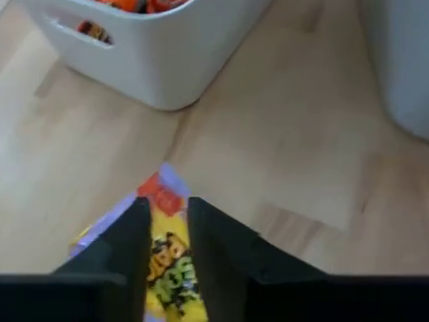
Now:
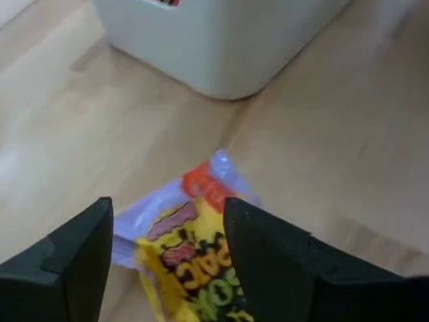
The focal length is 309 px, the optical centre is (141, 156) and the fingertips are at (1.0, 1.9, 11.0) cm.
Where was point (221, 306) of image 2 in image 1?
[174, 288]
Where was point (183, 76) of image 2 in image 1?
[133, 94]
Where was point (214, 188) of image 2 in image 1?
[163, 195]
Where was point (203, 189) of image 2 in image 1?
[154, 197]
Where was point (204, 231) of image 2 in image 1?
[158, 233]
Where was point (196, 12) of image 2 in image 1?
[131, 52]
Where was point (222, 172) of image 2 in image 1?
[168, 182]
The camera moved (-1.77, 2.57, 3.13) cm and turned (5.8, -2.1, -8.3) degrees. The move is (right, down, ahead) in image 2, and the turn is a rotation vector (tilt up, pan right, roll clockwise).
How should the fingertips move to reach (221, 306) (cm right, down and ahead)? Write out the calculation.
Match in image 1: (174, 288)
Lens distortion: small
Corrected for the turn = (174, 288) rotated by (-5.8, 2.1, 8.3) degrees = (165, 332)
Shift in x = 165 - 221 = -56 px
Pixels from centre = 165 - 141 = 24 px
Depth = (focal length × move right - pixels from centre × move ahead) / shift = (309 × (-1.77) - 24 × 3.13) / (-56) = (-546.93 - 75.12) / (-56) = -622.05 / (-56) = 11.1 cm
Right of the camera = (x - centre x) × depth / focal length = (221 - 141) × 11.1 / 309 = 2.9 cm
Down from the camera = (y - centre y) × depth / focal length = (306 - 156) × 11.1 / 309 = 5.4 cm
Offset = (right, down, depth) - fingertips = (2.9, 5.4, 11.1) - (1.0, 1.9, 11.0) = (1.9, 3.5, 0.1) cm
If I closed now, would that point be between the fingertips? no
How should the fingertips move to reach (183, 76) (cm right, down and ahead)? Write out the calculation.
Match in image 1: (133, 94)
Lens distortion: small
Corrected for the turn = (133, 94) rotated by (-5.8, 2.1, 8.3) degrees = (151, 126)
Shift in y = 126 - 76 = 50 px
Pixels from centre = 126 - 156 = -30 px
Depth = (focal length × move down - pixels from centre × move ahead) / shift = (309 × 2.57 - (-30) × 3.13) / 50 = (794.13 - (-93.9)) / 50 = 888.03 / 50 = 17.8 cm
Right of the camera = (x - centre x) × depth / focal length = (183 - 141) × 17.8 / 309 = 2.4 cm
Down from the camera = (y - centre y) × depth / focal length = (76 - 156) × 17.8 / 309 = -4.6 cm
Offset = (right, down, depth) - fingertips = (2.4, -4.6, 17.8) - (1.0, 1.9, 11.0) = (1.4, -6.5, 6.8) cm
If I closed now, would that point be between the fingertips? no
